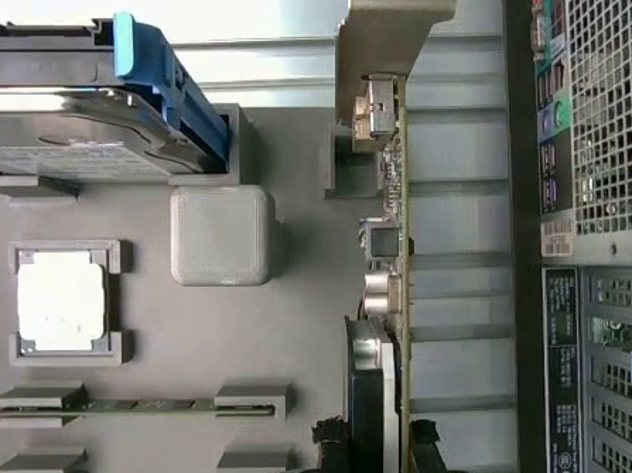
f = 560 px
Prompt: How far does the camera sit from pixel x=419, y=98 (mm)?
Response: Approximately 311 millimetres.

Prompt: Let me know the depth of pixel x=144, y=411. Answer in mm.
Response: Approximately 273 millimetres.

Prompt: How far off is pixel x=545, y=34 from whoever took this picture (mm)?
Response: Approximately 275 millimetres.

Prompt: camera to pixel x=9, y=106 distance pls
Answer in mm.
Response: Approximately 160 millimetres.

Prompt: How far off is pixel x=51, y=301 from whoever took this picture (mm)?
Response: Approximately 289 millimetres.

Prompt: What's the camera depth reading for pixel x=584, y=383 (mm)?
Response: Approximately 277 millimetres.

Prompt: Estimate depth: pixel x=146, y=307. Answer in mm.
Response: Approximately 303 millimetres.

